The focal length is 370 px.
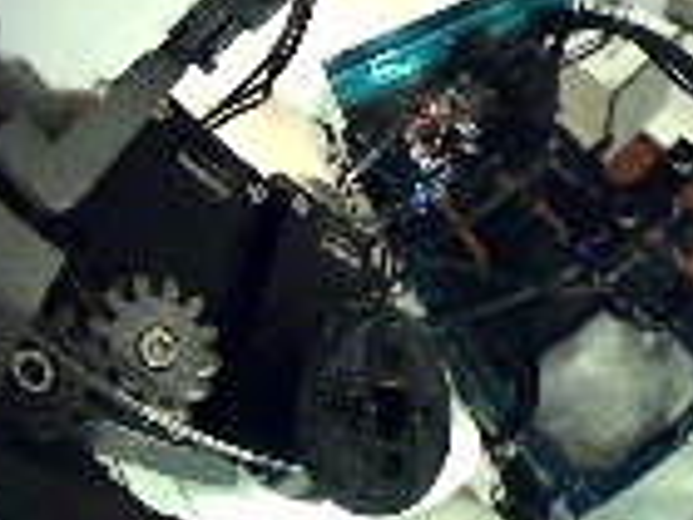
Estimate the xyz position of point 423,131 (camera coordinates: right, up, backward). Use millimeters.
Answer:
(98, 157, -474)

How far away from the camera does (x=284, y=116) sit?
282 mm

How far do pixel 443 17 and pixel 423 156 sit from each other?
250mm

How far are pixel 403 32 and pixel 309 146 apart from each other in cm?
14.9

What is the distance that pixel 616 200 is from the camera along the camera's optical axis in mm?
242

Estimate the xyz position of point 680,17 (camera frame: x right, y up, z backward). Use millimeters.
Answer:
(339, 178, -241)

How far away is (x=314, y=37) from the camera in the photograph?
0.238 m

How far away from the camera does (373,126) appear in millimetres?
418

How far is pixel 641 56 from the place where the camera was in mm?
859

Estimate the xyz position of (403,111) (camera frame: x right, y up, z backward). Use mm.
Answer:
(64, 162, -414)

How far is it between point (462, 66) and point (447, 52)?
23 millimetres

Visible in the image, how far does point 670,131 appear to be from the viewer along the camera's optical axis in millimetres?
1208

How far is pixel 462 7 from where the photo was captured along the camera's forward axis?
0.994ft

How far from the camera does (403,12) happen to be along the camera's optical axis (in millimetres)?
239

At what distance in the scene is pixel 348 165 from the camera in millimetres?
456
